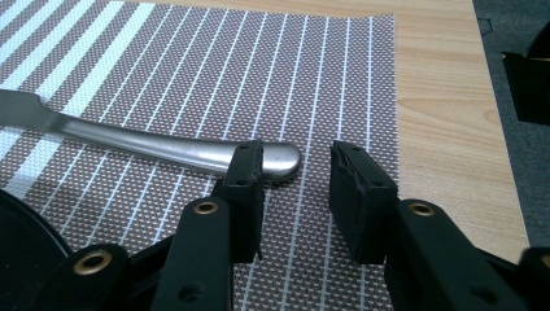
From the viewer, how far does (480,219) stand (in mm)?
106

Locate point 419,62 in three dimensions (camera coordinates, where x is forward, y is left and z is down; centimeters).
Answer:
(15.0, -7.8, -5.0)

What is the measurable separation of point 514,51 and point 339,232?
1364 mm

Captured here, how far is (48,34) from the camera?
17.7 centimetres

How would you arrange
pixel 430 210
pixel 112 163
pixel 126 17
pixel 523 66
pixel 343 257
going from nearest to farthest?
pixel 430 210
pixel 343 257
pixel 112 163
pixel 126 17
pixel 523 66

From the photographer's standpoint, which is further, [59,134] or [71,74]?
[71,74]

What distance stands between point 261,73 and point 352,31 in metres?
0.062

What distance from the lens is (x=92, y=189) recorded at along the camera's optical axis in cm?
11.9

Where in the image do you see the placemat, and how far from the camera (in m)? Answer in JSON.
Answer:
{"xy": [260, 64], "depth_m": 0.154}

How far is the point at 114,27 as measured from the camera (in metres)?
0.177

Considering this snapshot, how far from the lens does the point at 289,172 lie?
0.115m

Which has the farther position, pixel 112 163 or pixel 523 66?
pixel 523 66

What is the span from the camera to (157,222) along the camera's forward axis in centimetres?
11.1

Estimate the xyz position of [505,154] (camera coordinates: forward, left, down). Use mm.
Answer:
(119, -99, 0)

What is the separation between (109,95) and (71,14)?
0.292ft

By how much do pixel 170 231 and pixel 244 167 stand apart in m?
0.049

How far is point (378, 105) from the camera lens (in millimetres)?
136

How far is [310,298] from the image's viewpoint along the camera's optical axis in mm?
94
